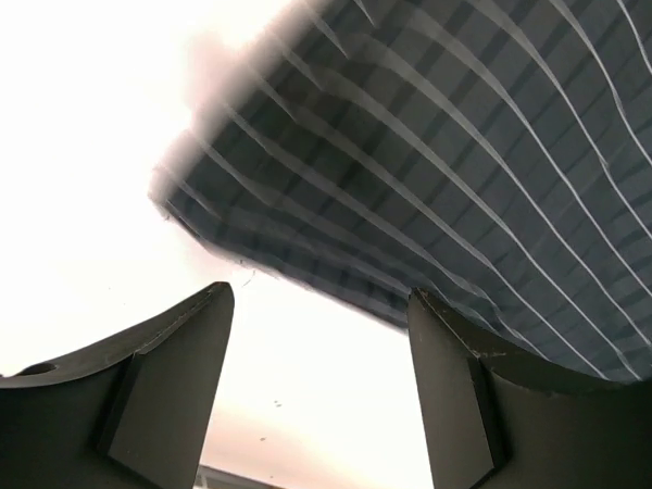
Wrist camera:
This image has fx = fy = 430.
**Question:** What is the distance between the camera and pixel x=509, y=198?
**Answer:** Looks like 25.9 cm.

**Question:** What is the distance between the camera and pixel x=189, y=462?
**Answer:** Looks like 11.1 cm.

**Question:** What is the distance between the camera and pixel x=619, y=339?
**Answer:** Looks like 33.3 cm.

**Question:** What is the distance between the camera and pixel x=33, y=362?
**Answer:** Looks like 26.7 cm.

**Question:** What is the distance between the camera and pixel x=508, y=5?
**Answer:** Looks like 21.1 cm.

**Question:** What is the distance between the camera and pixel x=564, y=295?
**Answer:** Looks like 30.2 cm.

